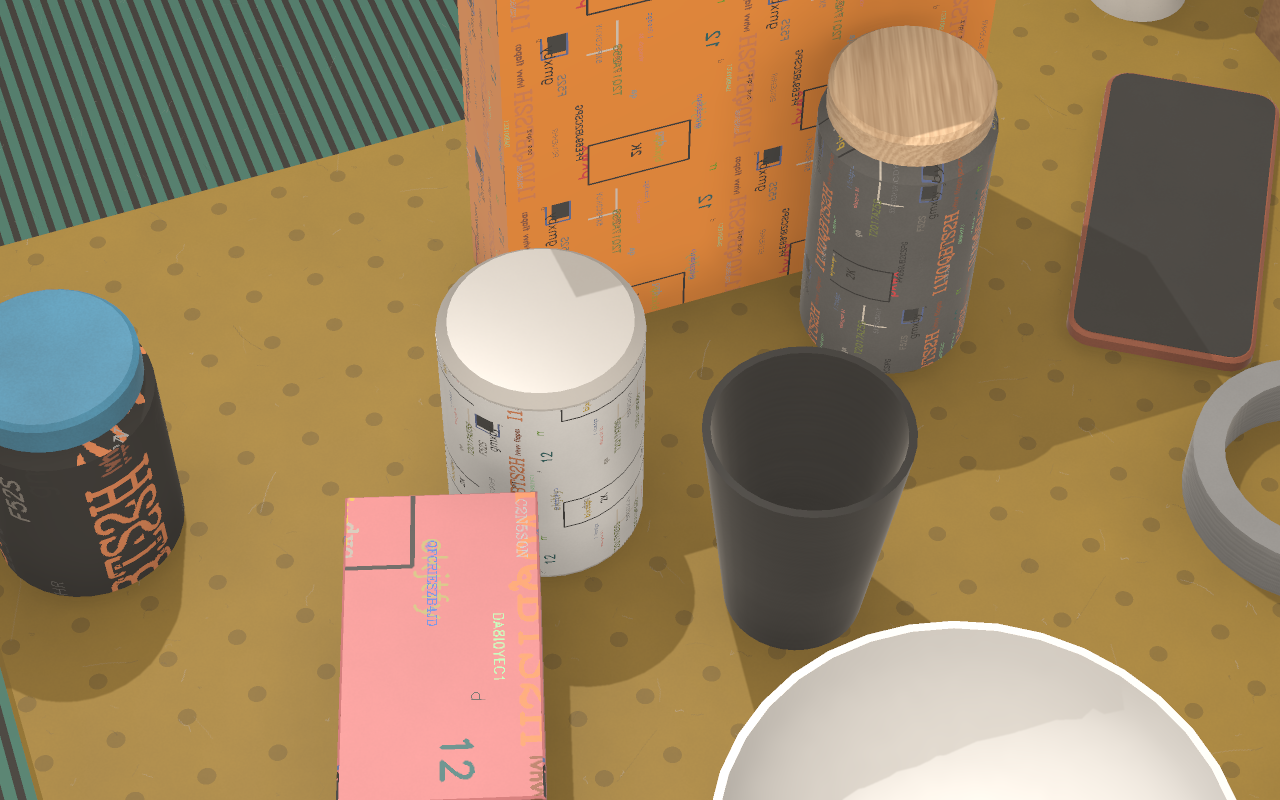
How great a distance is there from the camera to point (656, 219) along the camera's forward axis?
0.96 m

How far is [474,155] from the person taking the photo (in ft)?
3.15

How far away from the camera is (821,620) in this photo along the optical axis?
89.0 centimetres

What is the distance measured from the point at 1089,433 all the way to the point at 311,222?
33.4 centimetres

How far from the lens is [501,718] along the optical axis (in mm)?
802

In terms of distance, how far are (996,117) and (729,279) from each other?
144mm

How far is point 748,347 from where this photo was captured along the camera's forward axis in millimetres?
997

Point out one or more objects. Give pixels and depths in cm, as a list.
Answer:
- can (548, 396): 84.2 cm

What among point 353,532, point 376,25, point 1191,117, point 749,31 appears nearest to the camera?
point 353,532

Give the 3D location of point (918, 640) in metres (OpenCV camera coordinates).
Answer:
(0.095, 0.082, 0.843)

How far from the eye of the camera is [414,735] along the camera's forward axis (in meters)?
0.80

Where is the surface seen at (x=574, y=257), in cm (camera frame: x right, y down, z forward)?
(-2.3, -5.1, 88.0)

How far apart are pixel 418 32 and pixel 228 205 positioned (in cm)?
131.9

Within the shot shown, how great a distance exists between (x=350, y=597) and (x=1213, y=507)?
328 millimetres

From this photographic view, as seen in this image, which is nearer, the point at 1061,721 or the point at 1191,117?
the point at 1061,721

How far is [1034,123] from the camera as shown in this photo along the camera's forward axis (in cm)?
107.7

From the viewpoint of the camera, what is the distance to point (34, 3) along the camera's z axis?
2.35 m

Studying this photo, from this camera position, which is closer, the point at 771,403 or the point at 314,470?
the point at 771,403
